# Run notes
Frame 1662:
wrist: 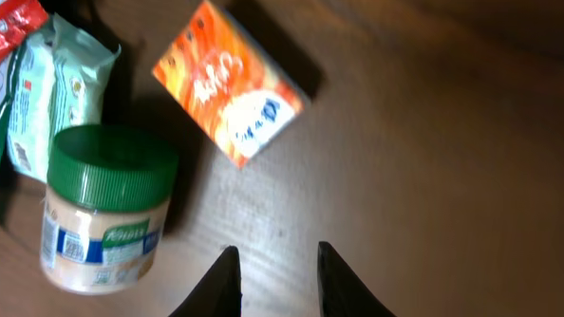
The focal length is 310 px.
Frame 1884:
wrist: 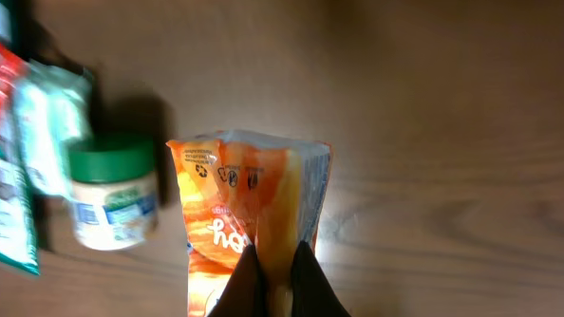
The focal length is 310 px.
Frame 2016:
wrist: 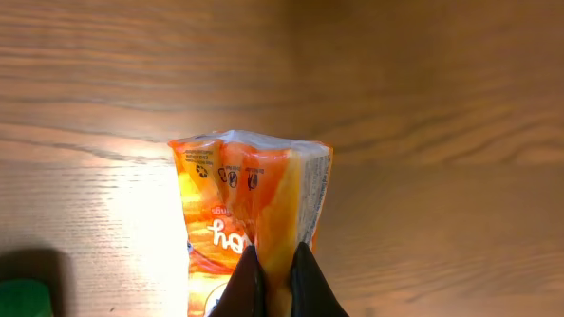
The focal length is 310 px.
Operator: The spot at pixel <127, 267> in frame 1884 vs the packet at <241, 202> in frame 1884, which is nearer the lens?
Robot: the packet at <241, 202> in frame 1884
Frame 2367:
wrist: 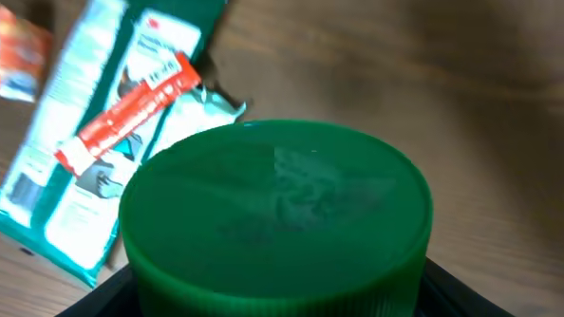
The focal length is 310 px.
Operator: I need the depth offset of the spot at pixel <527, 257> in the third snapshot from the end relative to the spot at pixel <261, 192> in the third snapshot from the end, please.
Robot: around 19.1 cm
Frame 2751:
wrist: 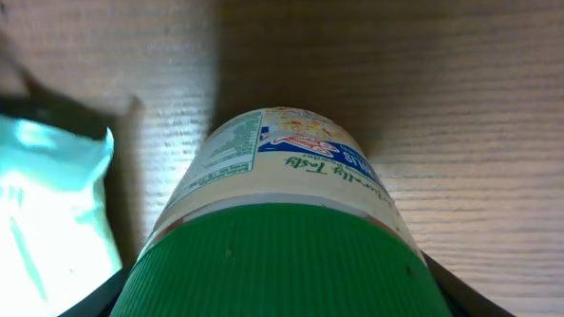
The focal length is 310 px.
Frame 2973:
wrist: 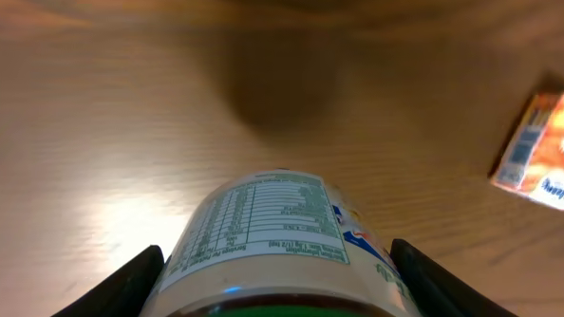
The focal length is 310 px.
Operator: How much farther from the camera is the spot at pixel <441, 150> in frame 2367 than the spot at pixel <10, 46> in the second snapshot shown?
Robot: 6.3 cm
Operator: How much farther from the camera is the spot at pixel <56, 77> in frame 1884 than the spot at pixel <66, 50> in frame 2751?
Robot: 14.5 cm
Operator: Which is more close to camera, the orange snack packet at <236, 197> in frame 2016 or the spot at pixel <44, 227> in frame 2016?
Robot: the orange snack packet at <236, 197> in frame 2016
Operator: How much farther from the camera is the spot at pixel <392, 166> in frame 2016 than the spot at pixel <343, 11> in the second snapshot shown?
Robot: 6.9 cm
